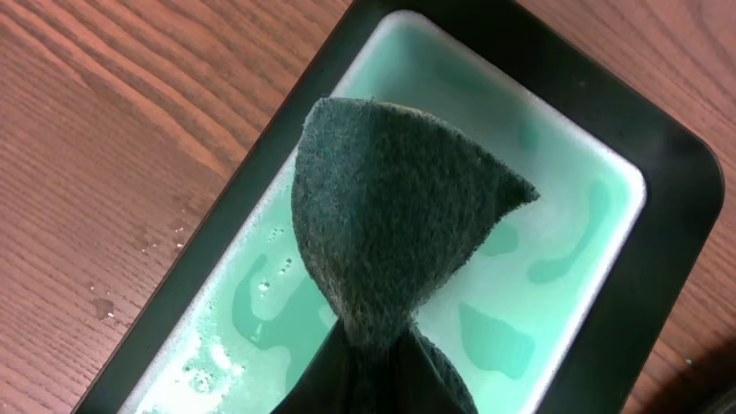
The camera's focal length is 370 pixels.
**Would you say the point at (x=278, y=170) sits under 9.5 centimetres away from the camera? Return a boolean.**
False

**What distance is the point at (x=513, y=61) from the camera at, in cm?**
Approx. 18.7 centimetres.

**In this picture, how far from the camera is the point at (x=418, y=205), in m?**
Approx. 0.084 metres.

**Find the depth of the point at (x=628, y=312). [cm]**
Approx. 17.8 centimetres.

